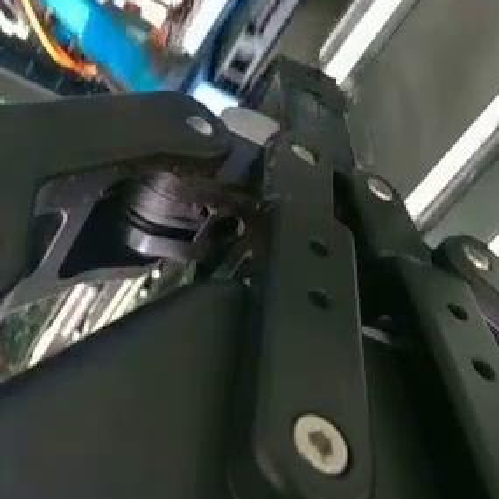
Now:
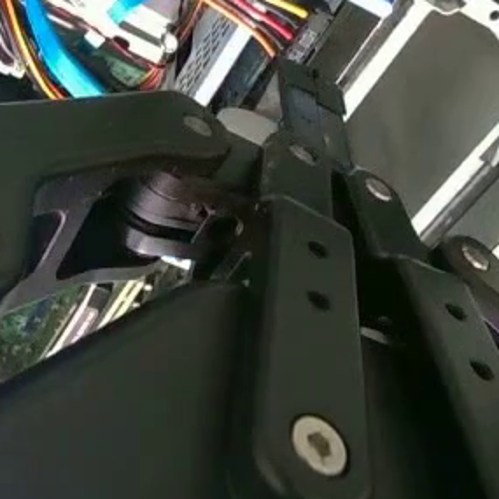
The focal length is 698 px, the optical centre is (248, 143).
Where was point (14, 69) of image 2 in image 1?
[18, 27]
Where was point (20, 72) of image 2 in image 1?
[24, 32]
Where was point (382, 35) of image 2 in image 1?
out of view
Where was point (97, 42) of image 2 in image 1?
out of view
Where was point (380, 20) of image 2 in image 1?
out of view
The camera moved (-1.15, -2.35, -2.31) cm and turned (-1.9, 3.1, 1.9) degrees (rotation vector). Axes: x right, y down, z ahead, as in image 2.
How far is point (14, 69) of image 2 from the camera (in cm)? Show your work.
Match in image 1: (18, 27)
Lens distortion: small
Without the rotation = (18, 27) rotated by (1.9, -3.1, -1.9) degrees = (-30, 9)
Disparity in y = 9 - 69 = -60 px
Pixels from centre = 9 - 143 = -134 px
Depth = (focal length · move down - pixels from centre · move ahead) / disparity = (698 · (-2.35) - (-134) · (-2.31)) / (-60) = (-1640.3 - 309.54) / (-60) = -1949.84 / (-60) = 32.5 cm
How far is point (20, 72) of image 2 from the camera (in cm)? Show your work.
Match in image 1: (24, 32)
Lens distortion: small
Without the rotation = (24, 32) rotated by (1.9, -3.1, -1.9) degrees = (-24, 14)
Disparity in y = 14 - 72 = -58 px
Pixels from centre = 14 - 143 = -129 px
Depth = (focal length · move down - pixels from centre · move ahead) / disparity = (698 · (-2.35) - (-129) · (-2.31)) / (-58) = (-1640.3 - 297.99) / (-58) = -1938.29 / (-58) = 33.4 cm
